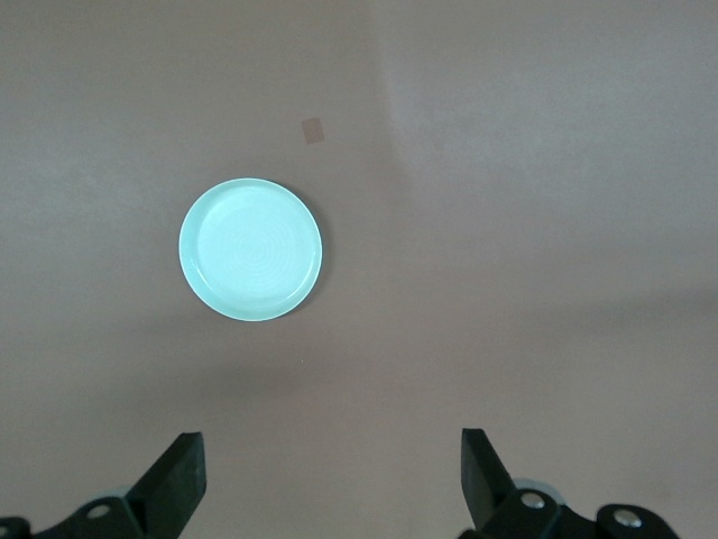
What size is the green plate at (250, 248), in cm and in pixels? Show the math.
Actual size ~ 18.7 cm
Edges: (178, 249), (322, 249)
Size in the image = 322 - 178 = 144 px
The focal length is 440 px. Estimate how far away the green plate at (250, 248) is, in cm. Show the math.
Distance = focal length * actual size / size in the image = 440 * 18.7 / 144 = 57.1 cm
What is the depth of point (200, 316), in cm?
58.7
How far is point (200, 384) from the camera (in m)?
0.601
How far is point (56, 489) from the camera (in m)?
0.623
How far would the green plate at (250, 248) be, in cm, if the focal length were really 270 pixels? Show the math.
Distance = focal length * actual size / size in the image = 270 * 18.7 / 144 = 35.1 cm
